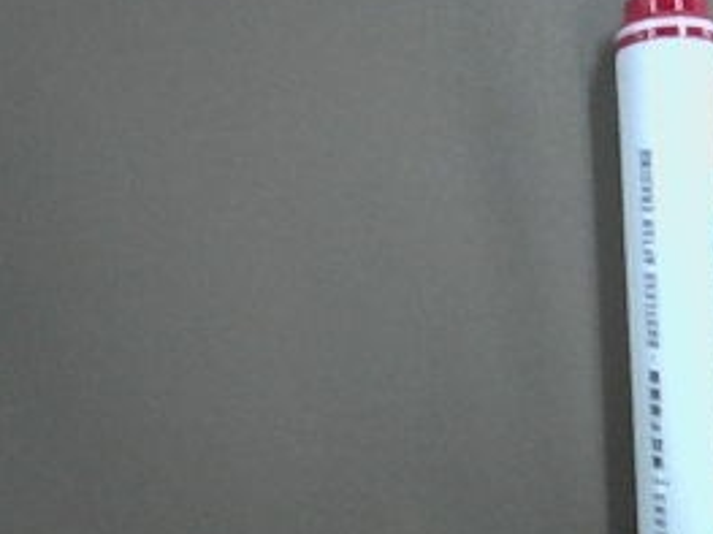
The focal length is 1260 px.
How far back from the lens is the surface at (410,145)? [cm]

~19.2cm

In this image, is the surface at (440,239) over 8cm away from the camera?

yes

How far back from the lens is the surface at (614,280)? [cm]

~19.0cm

